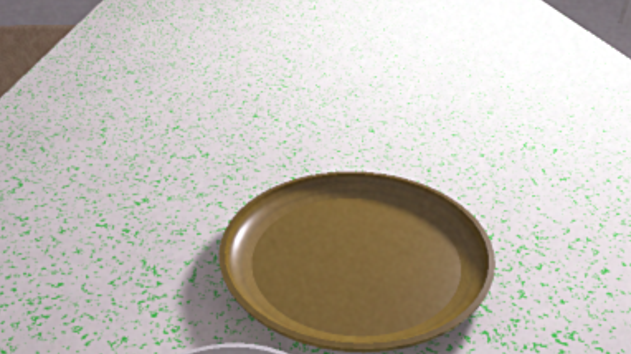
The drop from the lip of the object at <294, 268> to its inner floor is 1.3 cm.
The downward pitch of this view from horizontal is 32 deg.
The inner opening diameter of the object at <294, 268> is 17.4 cm.
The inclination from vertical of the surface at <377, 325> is 90 deg.
